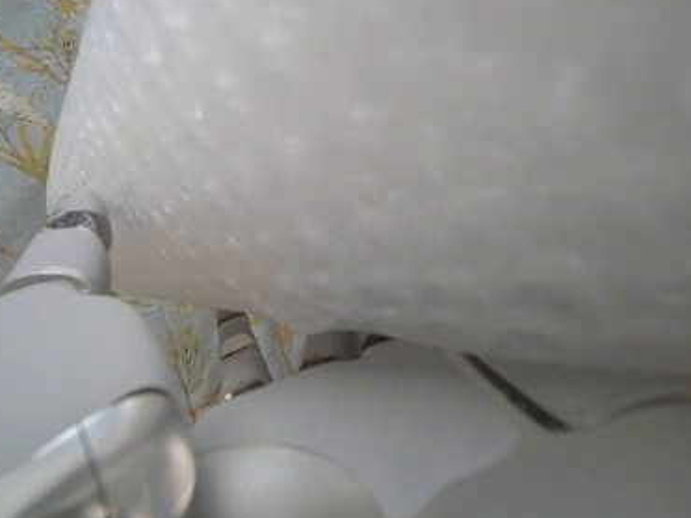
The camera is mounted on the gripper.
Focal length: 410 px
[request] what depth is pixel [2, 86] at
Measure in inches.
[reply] approx. 17 inches
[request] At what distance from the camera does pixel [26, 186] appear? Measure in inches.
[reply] approx. 16 inches
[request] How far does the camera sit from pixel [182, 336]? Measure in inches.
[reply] approx. 21 inches
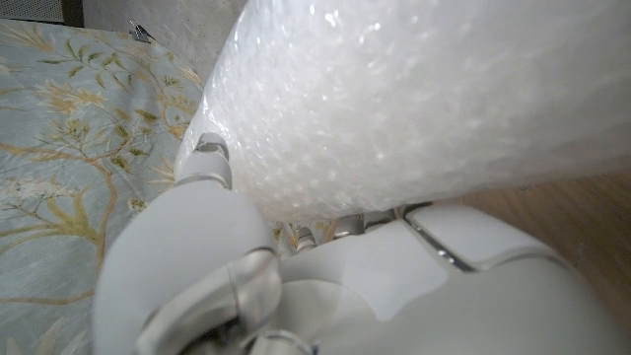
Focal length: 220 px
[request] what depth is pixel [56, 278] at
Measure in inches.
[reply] approx. 12 inches
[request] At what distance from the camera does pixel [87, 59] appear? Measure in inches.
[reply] approx. 22 inches
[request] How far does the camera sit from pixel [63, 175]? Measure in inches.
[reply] approx. 15 inches
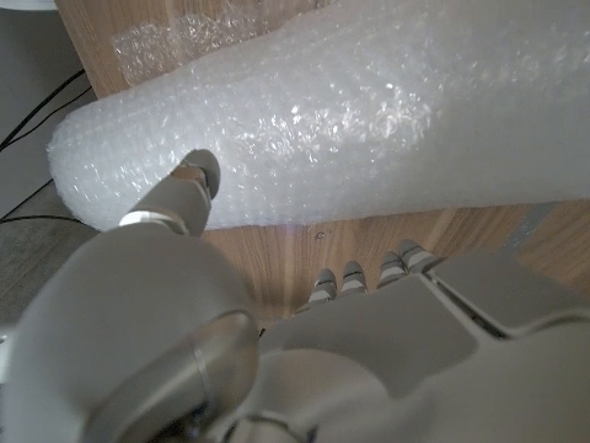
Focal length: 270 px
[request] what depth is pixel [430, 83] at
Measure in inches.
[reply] approx. 5 inches
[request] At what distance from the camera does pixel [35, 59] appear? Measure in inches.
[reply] approx. 34 inches
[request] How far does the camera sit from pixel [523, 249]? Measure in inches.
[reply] approx. 12 inches
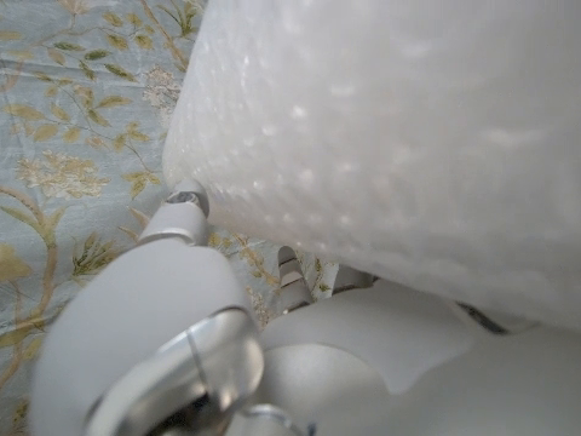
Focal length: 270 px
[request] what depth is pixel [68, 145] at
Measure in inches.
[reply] approx. 17 inches
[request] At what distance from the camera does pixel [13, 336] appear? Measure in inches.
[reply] approx. 13 inches
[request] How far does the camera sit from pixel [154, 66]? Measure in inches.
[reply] approx. 22 inches
